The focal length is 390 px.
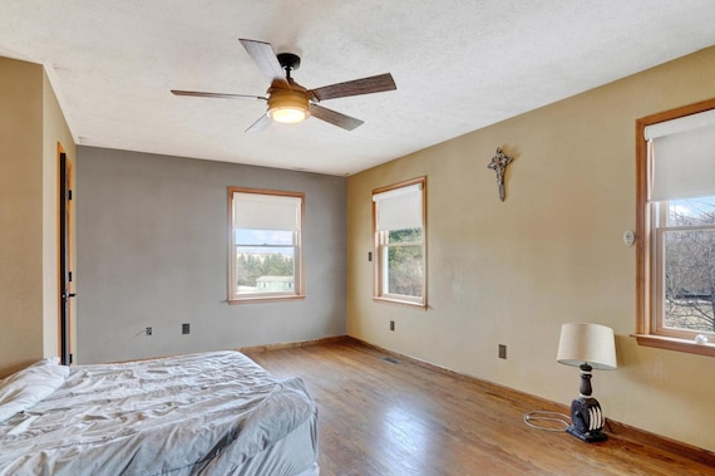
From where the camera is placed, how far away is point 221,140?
4371 mm

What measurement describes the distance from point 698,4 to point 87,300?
5861 mm

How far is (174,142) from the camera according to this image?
449cm

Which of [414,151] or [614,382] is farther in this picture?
[414,151]

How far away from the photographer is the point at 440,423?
3055 mm

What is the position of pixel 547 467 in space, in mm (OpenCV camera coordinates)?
(1196, 1444, 2390)

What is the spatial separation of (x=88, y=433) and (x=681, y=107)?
387 centimetres

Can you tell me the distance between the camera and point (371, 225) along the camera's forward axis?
571 cm

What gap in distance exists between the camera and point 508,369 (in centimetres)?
367

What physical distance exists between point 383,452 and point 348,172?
427cm

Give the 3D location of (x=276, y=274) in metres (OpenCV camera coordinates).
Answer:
(-1.20, 0.55, 5.81)

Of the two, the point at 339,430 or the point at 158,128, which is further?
the point at 158,128

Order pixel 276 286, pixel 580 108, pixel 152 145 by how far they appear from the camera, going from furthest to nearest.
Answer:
pixel 276 286, pixel 152 145, pixel 580 108

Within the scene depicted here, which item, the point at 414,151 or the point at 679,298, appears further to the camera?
the point at 414,151

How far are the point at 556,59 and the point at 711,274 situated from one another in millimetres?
1749

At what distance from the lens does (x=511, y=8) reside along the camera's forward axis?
2.08 meters

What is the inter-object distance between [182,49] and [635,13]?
2.63 metres

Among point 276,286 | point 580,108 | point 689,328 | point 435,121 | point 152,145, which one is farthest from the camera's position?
point 276,286

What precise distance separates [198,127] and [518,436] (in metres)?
3.95

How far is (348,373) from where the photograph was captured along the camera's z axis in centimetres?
441

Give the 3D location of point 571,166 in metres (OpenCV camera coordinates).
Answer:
(1.78, -0.59, 3.22)

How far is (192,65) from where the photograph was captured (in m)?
2.71

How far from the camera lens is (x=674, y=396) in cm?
255
